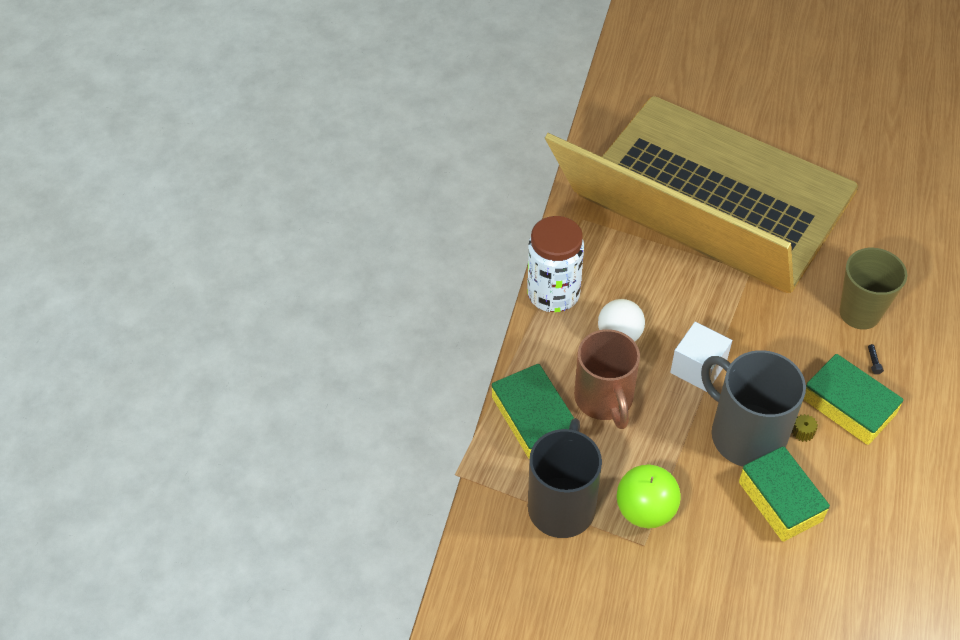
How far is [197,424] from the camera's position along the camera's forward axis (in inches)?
86.55

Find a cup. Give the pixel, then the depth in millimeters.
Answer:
(874, 278), 1537 millimeters

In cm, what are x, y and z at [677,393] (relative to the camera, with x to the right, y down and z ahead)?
(23.6, 8.8, 148.6)

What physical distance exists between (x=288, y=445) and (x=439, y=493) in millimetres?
282

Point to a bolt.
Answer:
(875, 361)

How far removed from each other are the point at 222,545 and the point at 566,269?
2.928 ft

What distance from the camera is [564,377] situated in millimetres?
1502

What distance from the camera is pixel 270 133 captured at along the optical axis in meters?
2.619

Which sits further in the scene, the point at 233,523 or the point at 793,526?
the point at 233,523

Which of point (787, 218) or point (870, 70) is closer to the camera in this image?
point (787, 218)

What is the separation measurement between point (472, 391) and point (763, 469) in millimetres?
910

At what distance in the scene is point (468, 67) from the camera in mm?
2731

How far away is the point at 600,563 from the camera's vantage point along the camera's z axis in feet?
4.463

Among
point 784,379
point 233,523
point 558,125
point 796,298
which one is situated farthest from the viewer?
point 558,125

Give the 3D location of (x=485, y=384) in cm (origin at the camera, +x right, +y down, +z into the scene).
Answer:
(1.0, 11.6, 224.0)

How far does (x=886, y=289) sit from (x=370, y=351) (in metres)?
1.036

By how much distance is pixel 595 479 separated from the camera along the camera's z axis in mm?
1299

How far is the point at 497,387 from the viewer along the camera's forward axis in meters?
1.460

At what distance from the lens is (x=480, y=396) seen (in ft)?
7.300
